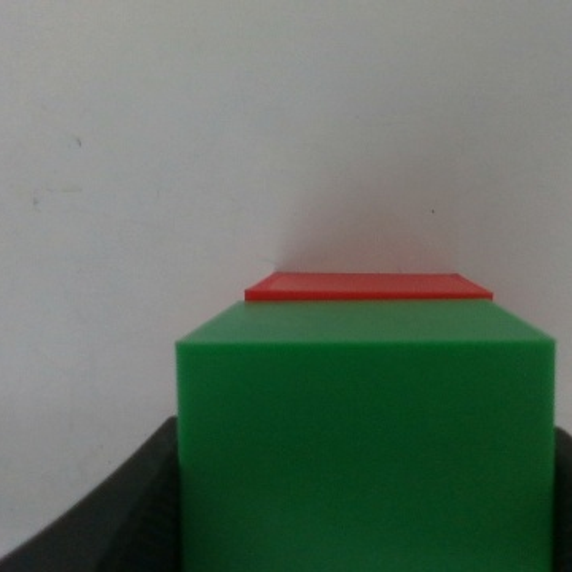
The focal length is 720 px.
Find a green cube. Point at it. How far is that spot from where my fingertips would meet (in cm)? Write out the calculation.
Where the fingertips would meet: at (354, 483), depth ≈ 11.9 cm
Green cube: at (369, 405), depth ≈ 9.8 cm
Forward = object depth - fingertip depth = 9.8 - 11.9 = -2.1 cm
Right of the fingertips ≈ 0.1 cm
Down from the fingertips ≈ -1.6 cm
Total distance = √(forward² + right² + down²) = √((-2.1)² + 0.1² + (-1.6)²) = 2.6 cm
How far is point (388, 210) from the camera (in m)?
0.18
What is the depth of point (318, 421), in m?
0.10
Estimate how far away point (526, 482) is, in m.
0.10
